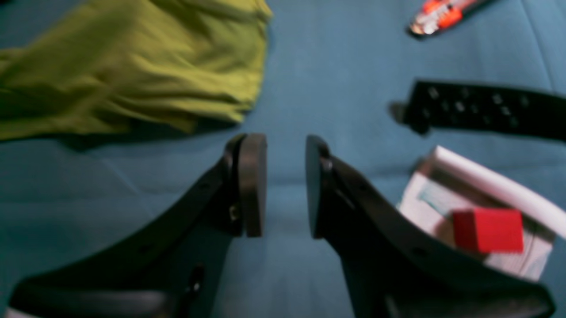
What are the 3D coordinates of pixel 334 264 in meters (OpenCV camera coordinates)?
(0.044, 0.091, 0.210)

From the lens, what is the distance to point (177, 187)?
0.799 ft

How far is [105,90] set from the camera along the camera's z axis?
22.1cm

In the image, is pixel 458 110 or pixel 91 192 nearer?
pixel 458 110

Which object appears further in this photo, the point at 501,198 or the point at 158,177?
the point at 158,177

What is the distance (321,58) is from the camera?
0.819 feet

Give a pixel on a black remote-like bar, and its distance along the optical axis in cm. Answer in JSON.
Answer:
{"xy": [487, 110], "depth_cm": 19.6}

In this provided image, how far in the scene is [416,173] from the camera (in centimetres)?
21.1

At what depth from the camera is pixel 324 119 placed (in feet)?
0.77

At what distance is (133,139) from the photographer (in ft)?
0.85

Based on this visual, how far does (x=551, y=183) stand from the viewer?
19.6cm

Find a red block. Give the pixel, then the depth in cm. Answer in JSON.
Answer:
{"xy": [487, 229], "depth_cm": 17.0}

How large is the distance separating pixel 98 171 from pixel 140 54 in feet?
0.46

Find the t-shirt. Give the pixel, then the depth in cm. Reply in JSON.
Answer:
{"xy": [132, 66], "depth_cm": 19.9}

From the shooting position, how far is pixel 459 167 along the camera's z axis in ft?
0.62

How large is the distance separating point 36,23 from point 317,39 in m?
0.37

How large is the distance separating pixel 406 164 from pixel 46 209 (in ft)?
1.20

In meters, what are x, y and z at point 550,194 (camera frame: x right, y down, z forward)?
(0.219, 0.029, 0.195)

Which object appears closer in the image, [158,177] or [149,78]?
[149,78]

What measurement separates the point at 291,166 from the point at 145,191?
0.15m
